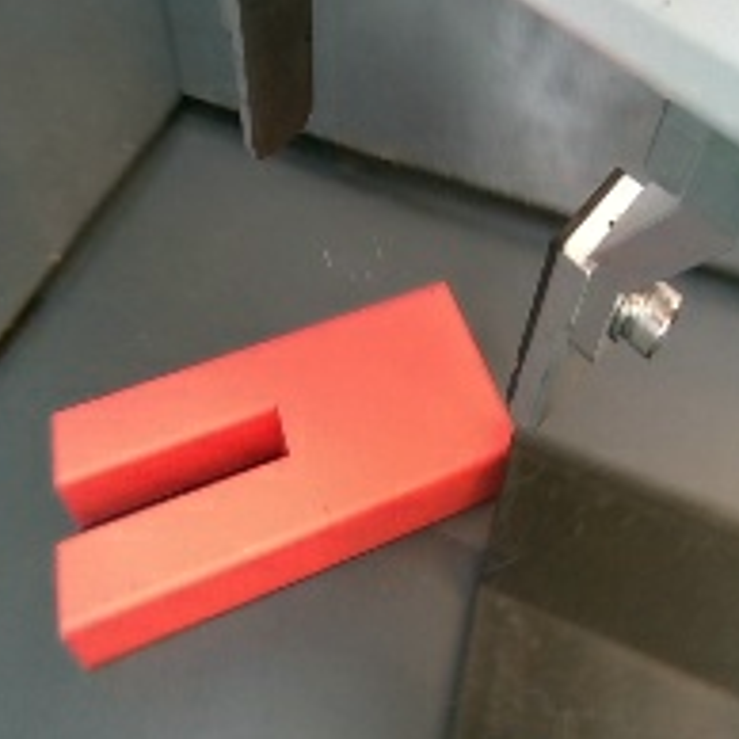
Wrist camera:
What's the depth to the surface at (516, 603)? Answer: 19.6 cm.
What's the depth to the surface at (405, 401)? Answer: 21.2 cm.
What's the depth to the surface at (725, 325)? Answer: 26.7 cm.
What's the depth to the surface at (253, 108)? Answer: 16.0 cm.
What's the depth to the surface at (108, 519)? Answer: 21.0 cm.
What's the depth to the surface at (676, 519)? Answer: 18.2 cm.
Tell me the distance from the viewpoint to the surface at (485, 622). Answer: 19.3 cm.
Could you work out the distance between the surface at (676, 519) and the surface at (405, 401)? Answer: 8.9 cm.
